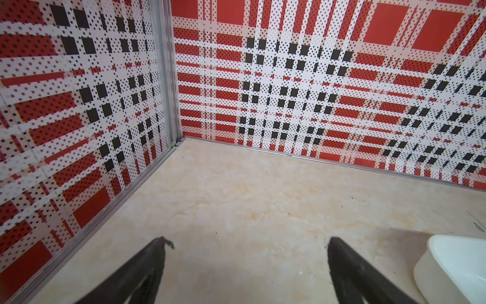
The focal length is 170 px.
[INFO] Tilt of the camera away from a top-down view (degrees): 61 degrees
